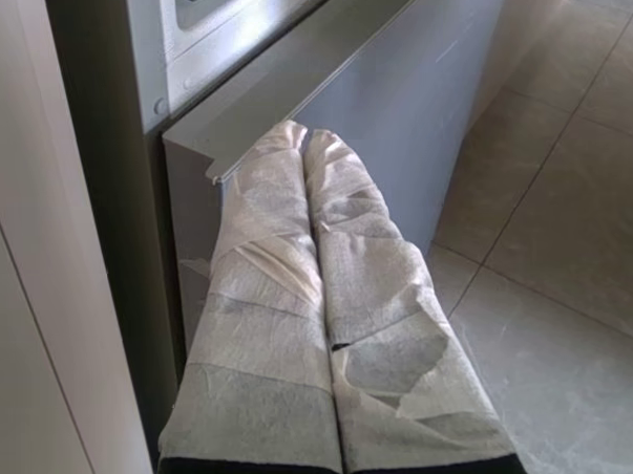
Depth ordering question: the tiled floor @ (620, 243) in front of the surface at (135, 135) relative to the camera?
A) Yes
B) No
B
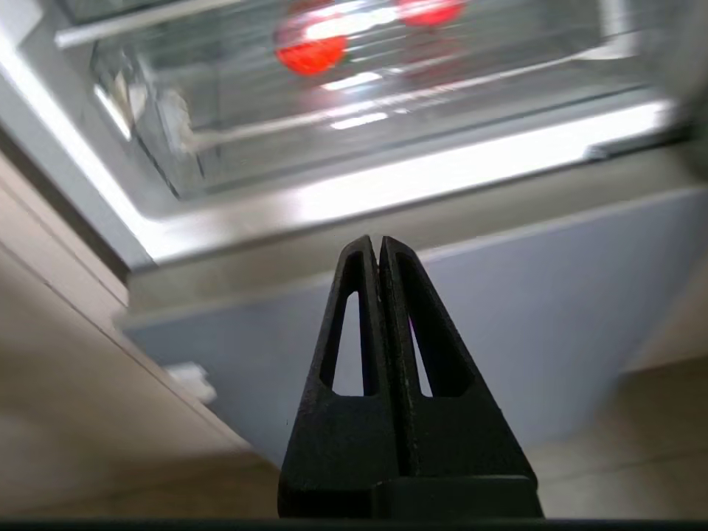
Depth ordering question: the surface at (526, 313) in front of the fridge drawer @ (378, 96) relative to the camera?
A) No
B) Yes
A
